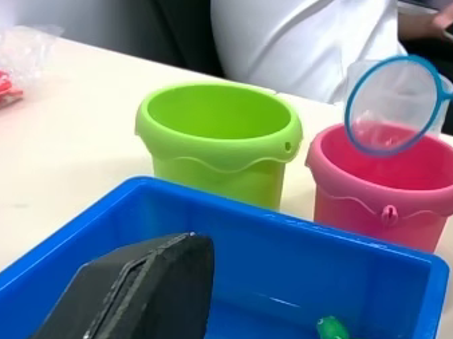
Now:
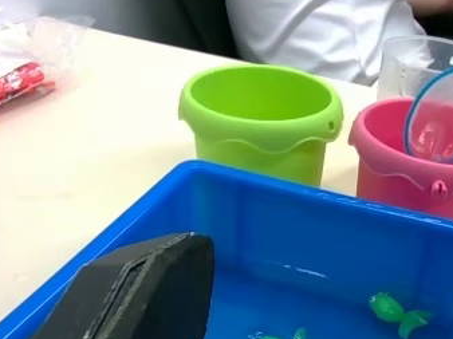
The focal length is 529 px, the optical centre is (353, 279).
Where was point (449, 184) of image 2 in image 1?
[400, 209]
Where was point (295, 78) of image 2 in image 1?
[256, 97]
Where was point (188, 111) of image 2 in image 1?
[143, 127]
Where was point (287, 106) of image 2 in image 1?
[249, 125]
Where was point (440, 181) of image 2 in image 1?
[391, 206]
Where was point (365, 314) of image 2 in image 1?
[311, 338]
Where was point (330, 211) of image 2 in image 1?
[279, 233]
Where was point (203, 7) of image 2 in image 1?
[184, 22]
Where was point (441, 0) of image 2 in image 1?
[424, 25]
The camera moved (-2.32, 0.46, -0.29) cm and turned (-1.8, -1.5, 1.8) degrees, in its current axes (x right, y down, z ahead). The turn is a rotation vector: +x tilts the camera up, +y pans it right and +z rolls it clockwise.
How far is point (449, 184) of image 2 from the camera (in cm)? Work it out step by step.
In image 1: (400, 209)
Lens distortion: small
With the camera's turn undone = (400, 209) rotated by (1.8, 1.5, -1.8) degrees = (412, 190)
Shift in x = 412 - 449 = -37 px
Pixels from centre = 412 - 353 = 59 px
Depth = (focal length * move right - pixels from centre * move ahead) / shift = (529 * (-2.32) - 59 * (-0.29)) / (-37) = (-1227.28 - (-17.11)) / (-37) = -1210.17 / (-37) = 32.7 cm
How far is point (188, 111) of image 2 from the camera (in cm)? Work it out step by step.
In image 1: (143, 127)
Lens distortion: small
With the camera's turn undone = (143, 127) rotated by (1.8, 1.5, -1.8) degrees = (152, 117)
Shift in x = 152 - 188 = -36 px
Pixels from centre = 152 - 353 = -201 px
Depth = (focal length * move right - pixels from centre * move ahead) / shift = (529 * (-2.32) - (-201) * (-0.29)) / (-36) = (-1227.28 - 58.29) / (-36) = -1285.57 / (-36) = 35.7 cm
